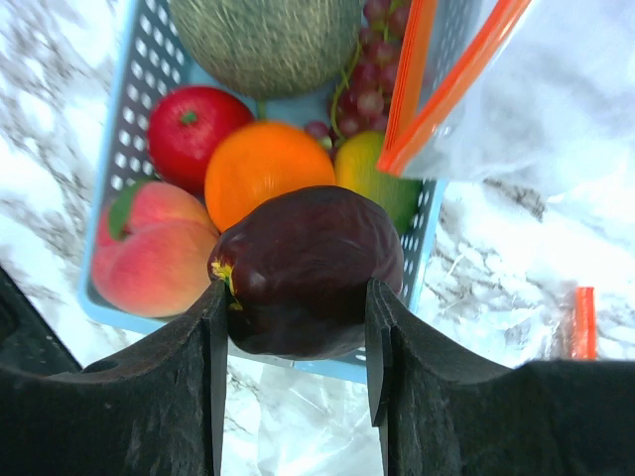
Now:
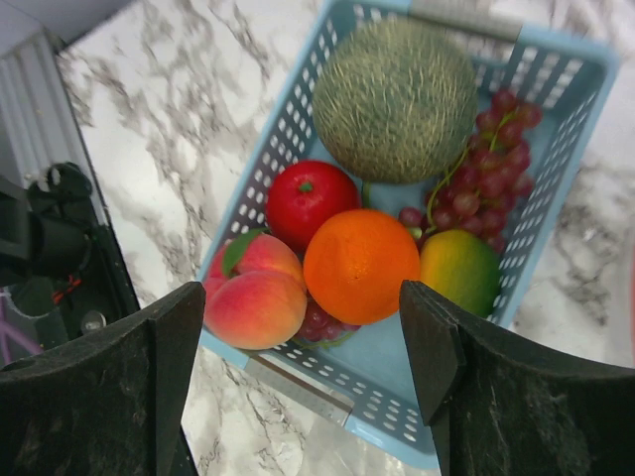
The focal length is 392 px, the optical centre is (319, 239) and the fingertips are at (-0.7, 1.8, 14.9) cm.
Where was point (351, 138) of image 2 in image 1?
[226, 45]
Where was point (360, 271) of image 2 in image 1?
[271, 190]
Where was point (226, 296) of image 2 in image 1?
[123, 262]
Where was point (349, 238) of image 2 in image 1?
[251, 160]
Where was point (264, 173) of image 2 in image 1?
[135, 111]
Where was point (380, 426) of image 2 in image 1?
[330, 358]
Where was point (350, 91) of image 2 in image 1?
out of view
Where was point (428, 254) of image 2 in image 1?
[342, 161]
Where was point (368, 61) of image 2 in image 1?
out of view
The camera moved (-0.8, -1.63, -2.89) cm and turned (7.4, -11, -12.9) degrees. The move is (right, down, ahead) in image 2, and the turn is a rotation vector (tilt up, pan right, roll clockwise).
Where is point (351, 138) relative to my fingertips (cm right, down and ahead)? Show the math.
In image 1: (226, 45)
Lens distortion: small
With the camera's turn undone = (226, 45) rotated by (-7.4, 11, 12.9) degrees = (342, 100)
Parallax in y = 100 - 138 = -38 px
Pixels from centre = 100 - 239 = -139 px
Depth = (focal length · move down - pixels from centre · move ahead) / parallax = (392 · (-1.63) - (-139) · (-2.89)) / (-38) = (-638.96 - 401.71) / (-38) = -1040.67 / (-38) = 27.4 cm
Right of the camera = (x - centre x) · depth / focal length = (351 - 319) · 27.4 / 392 = 2.2 cm
Down from the camera = (y - centre y) · depth / focal length = (138 - 239) · 27.4 / 392 = -7.1 cm
From the fingertips = (right, down, depth) - fingertips = (2.2, -7.1, 27.4) - (-0.7, 1.8, 14.9) = (2.9, -8.9, 12.5) cm
Would the fingertips close on that exact spot? no
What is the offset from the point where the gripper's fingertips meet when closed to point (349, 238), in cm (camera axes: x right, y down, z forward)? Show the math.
In image 1: (251, 160)
Lens distortion: small
With the camera's turn undone = (251, 160) rotated by (-7.4, 11, 12.9) degrees = (340, 208)
Parallax in y = 208 - 238 = -30 px
Pixels from centre = 208 - 239 = -31 px
Depth = (focal length · move down - pixels from centre · move ahead) / parallax = (392 · (-1.63) - (-31) · (-2.89)) / (-30) = (-638.96 - 89.59) / (-30) = -728.55 / (-30) = 24.3 cm
Right of the camera = (x - centre x) · depth / focal length = (349 - 319) · 24.3 / 392 = 1.9 cm
Down from the camera = (y - centre y) · depth / focal length = (238 - 239) · 24.3 / 392 = -0.1 cm
From the fingertips = (right, down, depth) - fingertips = (1.9, -0.1, 24.3) - (-0.7, 1.8, 14.9) = (2.6, -1.9, 9.4) cm
Would the fingertips close on that exact spot? no
